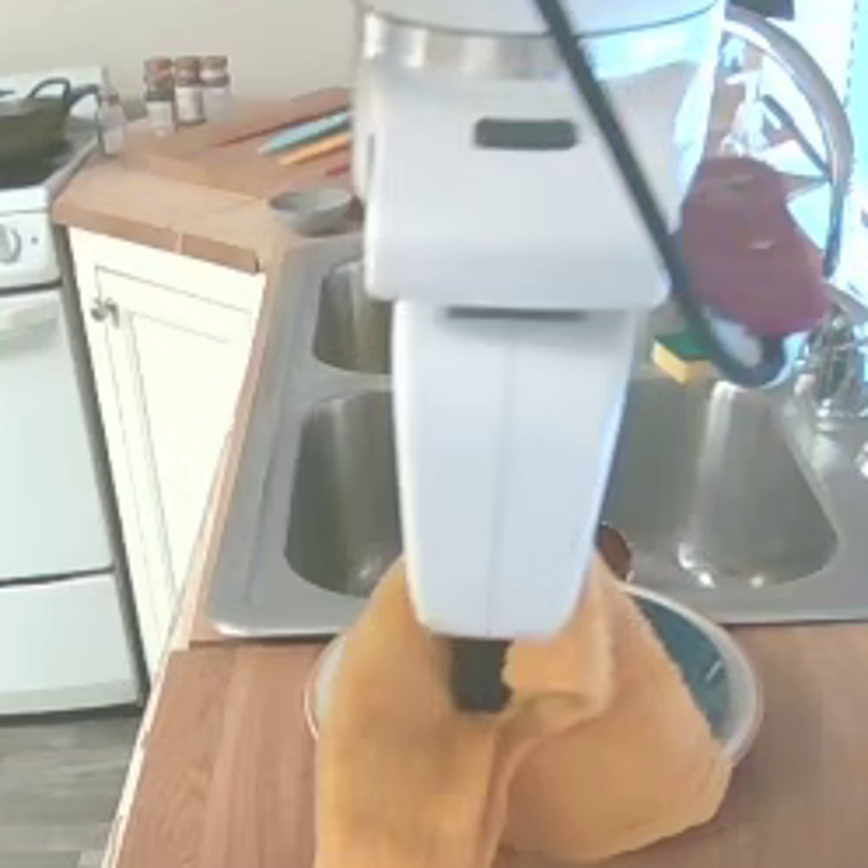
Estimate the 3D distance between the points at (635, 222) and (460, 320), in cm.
4.1
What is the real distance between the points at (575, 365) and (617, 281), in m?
0.019
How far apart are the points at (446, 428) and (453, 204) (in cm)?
4.7
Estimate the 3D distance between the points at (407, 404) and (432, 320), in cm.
1.9
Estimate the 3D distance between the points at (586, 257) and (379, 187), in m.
0.048
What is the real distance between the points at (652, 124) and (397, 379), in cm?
7.9
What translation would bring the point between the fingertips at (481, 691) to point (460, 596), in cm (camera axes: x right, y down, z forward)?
-2.8, -2.9, -14.3
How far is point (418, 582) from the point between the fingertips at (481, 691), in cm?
15.1
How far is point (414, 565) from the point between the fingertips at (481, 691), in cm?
15.4
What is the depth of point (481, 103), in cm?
30.4
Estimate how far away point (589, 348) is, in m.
0.291
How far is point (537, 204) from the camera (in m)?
0.283
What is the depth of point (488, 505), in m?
0.304
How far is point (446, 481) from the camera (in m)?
0.303
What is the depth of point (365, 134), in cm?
32.6
